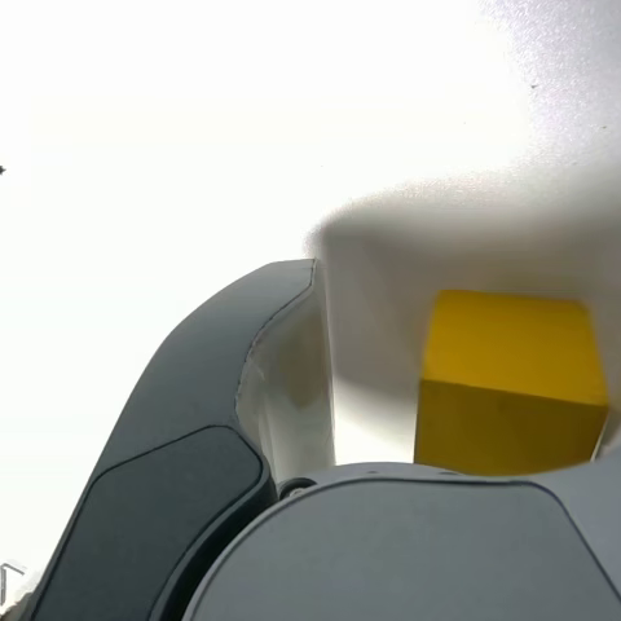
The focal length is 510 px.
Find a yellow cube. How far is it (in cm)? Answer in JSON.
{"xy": [509, 390], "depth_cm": 10.9}
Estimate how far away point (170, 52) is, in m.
0.132
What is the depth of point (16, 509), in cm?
33.9
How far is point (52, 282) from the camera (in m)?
0.197
